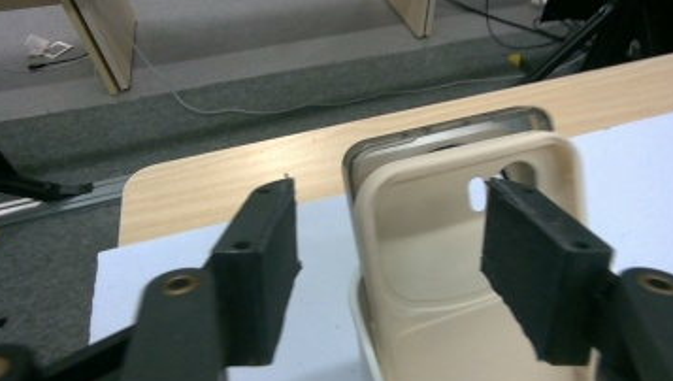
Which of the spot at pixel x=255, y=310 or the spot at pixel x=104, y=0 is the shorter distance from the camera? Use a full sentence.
Checking the spot at pixel x=255, y=310 against the spot at pixel x=104, y=0, the one with less depth is the spot at pixel x=255, y=310.
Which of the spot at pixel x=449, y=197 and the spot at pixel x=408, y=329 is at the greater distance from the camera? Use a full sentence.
Of the spot at pixel x=449, y=197 and the spot at pixel x=408, y=329, the one farther from the camera is the spot at pixel x=408, y=329.
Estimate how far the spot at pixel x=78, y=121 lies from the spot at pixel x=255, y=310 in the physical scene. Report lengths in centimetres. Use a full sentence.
The distance separating the spot at pixel x=255, y=310 and the spot at pixel x=78, y=121 is roughly 165.5 centimeters.
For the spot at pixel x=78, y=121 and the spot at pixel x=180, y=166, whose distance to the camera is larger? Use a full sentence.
Measured from the camera, the farther of the spot at pixel x=78, y=121 and the spot at pixel x=180, y=166 is the spot at pixel x=78, y=121.
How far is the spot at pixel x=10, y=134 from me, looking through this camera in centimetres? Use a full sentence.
Seen from the camera, the spot at pixel x=10, y=134 lies at a depth of 142.4 centimeters.
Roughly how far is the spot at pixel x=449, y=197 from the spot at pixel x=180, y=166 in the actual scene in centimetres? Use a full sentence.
Taking depth into account, the spot at pixel x=449, y=197 and the spot at pixel x=180, y=166 are 27.9 centimeters apart.
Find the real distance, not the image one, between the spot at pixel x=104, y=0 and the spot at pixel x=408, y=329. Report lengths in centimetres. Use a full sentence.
From the spot at pixel x=104, y=0 to the spot at pixel x=408, y=329 it is 167.4 centimeters.
